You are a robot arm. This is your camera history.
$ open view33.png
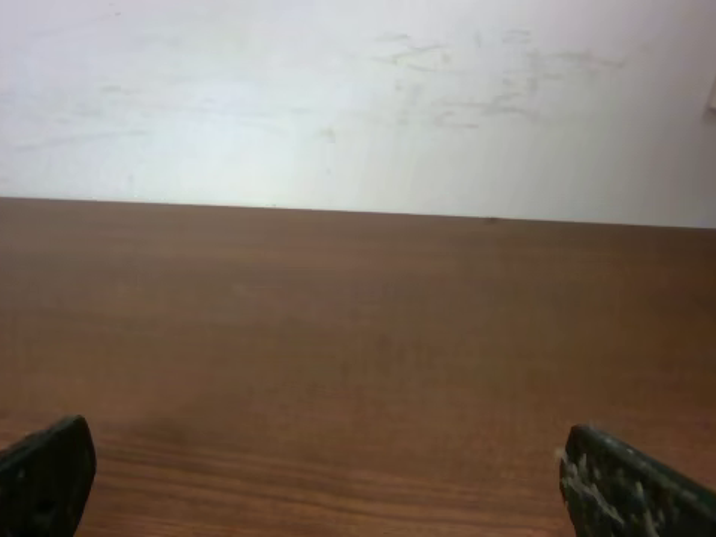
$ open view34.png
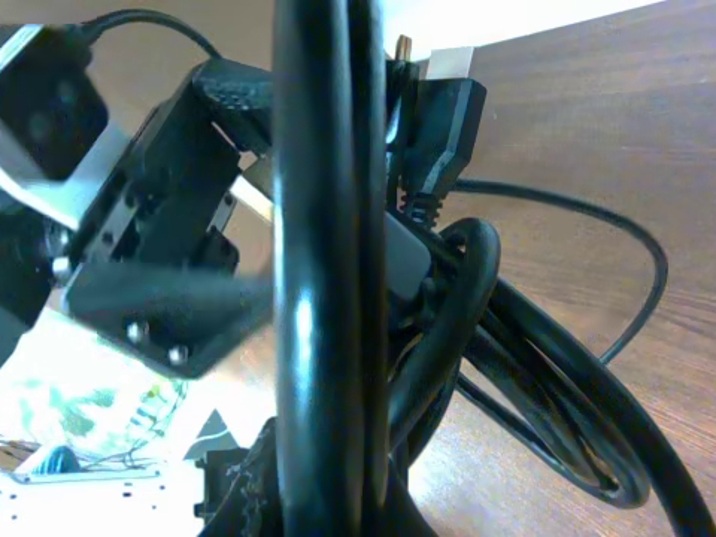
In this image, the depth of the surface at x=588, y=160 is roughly 22.6 inches.
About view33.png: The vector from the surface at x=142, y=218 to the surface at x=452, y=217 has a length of 15.5 inches.
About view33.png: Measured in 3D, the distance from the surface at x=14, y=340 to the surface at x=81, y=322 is 2.0 inches.
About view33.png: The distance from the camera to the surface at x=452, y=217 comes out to 24.7 inches.
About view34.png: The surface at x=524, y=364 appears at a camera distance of 5.1 inches.
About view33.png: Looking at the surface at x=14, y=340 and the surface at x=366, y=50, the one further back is the surface at x=366, y=50.
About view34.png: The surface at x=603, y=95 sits 24.1 inches from the camera.
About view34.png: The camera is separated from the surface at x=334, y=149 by 2.4 inches.
